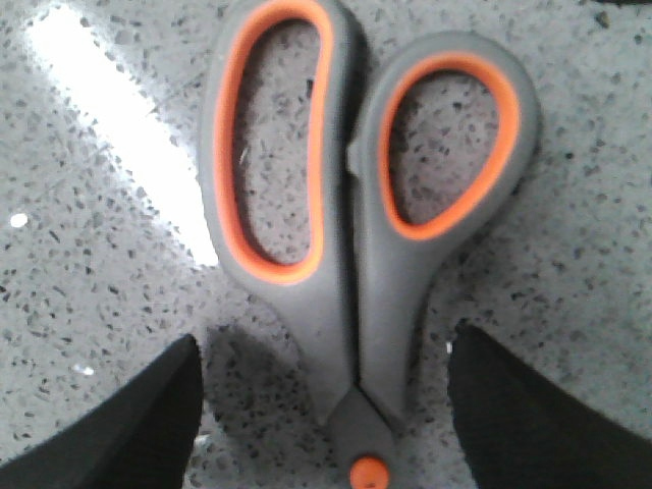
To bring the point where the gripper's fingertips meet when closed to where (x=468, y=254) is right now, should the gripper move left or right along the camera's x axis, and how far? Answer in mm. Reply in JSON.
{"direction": "right", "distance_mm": 35}

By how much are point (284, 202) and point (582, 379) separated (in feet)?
0.301

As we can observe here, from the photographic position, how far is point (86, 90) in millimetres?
124

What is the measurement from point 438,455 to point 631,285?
68 millimetres

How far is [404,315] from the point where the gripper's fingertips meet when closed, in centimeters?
2.2

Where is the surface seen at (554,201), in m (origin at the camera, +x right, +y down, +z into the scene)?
(0.058, -0.008, 0.129)

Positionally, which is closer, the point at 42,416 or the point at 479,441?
the point at 479,441

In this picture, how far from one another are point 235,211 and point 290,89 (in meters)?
0.034

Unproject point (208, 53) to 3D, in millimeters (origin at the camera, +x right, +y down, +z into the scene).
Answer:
(-30, -45, 124)

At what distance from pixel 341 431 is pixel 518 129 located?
86 millimetres

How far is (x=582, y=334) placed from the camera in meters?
0.132

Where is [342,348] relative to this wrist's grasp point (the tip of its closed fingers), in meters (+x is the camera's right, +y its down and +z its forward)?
(0.002, -0.004, 0.006)

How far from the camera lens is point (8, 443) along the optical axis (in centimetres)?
13.5

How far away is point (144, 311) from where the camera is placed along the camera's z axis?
0.429 feet

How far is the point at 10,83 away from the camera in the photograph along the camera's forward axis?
0.408 ft

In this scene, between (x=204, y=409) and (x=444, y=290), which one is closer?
(x=204, y=409)

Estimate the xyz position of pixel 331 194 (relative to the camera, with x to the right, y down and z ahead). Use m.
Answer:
(0.000, -0.009, 0.117)

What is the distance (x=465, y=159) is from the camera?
0.127 meters

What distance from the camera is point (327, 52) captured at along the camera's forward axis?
0.369ft

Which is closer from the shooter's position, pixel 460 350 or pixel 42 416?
pixel 460 350

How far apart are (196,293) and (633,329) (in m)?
0.115

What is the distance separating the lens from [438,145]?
126mm

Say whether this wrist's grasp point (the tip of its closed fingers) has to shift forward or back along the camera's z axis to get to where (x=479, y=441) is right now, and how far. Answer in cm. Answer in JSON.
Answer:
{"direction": "back", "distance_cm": 1.8}

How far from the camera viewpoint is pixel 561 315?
13.2 cm

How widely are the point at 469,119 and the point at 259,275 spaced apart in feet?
0.213
